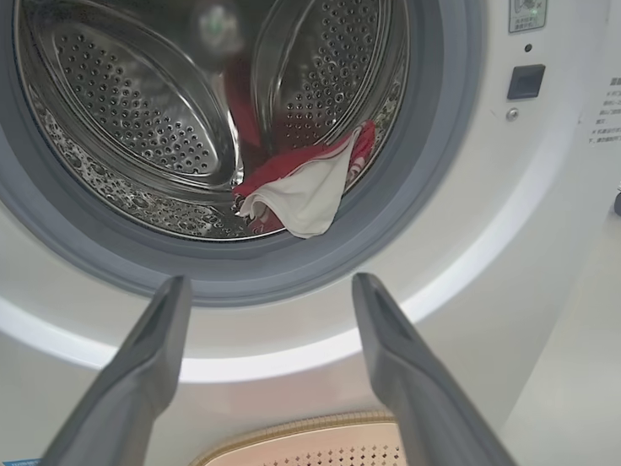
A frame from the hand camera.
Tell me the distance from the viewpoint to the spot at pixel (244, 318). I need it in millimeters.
Approx. 344 mm.
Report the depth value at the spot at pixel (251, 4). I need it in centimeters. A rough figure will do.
Approx. 49 cm.
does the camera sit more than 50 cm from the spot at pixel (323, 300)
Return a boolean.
False
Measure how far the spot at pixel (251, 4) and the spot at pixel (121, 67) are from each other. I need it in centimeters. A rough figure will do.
Approx. 19 cm.
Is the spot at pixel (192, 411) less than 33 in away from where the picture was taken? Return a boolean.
True
